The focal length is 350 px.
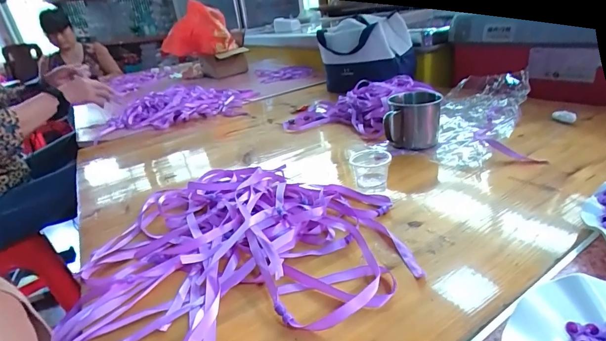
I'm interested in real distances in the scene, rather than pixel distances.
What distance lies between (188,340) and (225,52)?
1439mm

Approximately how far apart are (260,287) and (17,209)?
3.535 feet

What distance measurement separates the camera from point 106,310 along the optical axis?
330 mm

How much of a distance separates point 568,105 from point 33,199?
1398 mm

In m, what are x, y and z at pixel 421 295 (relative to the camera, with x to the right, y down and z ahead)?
(0.101, 0.107, 0.296)

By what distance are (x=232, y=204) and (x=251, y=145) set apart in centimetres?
27.6

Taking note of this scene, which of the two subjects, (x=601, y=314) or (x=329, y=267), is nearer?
(x=601, y=314)

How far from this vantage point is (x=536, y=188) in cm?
42.1

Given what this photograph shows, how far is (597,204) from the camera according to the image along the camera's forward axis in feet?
1.09

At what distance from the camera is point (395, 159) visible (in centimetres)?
53.2

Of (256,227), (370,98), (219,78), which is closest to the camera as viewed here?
(256,227)

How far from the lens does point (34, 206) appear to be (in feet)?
3.48

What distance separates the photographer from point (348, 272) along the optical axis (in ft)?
1.06

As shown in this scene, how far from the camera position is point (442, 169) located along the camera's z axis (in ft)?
1.60

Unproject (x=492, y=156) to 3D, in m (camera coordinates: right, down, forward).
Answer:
(0.267, -0.019, 0.487)

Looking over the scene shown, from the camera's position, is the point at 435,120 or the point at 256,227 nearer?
the point at 256,227

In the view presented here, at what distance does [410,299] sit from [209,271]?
190 millimetres

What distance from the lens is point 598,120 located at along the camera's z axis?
0.58 metres

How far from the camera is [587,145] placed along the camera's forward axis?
0.51 metres

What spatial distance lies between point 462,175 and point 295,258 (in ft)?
0.88

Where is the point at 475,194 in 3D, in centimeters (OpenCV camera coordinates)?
(21.2, 3.0, 42.5)

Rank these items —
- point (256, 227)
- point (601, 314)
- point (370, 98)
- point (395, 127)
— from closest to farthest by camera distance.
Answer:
1. point (601, 314)
2. point (256, 227)
3. point (395, 127)
4. point (370, 98)

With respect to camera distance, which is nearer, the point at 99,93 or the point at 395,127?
the point at 395,127
